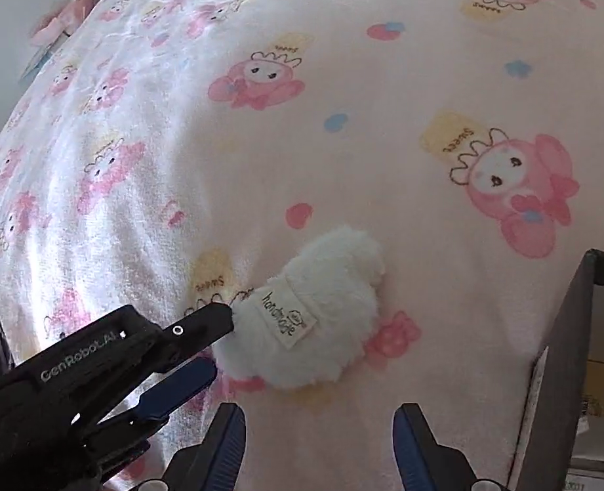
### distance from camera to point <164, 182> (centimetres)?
Roughly 30.7 centimetres.

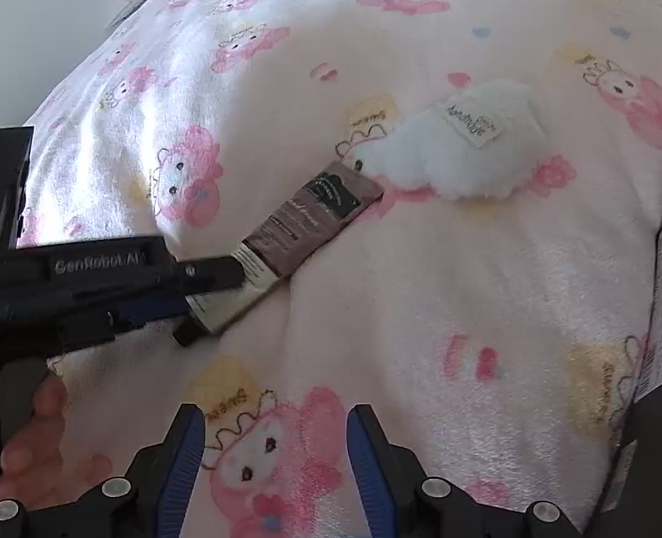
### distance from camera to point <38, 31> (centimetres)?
Roughly 124.7 centimetres.

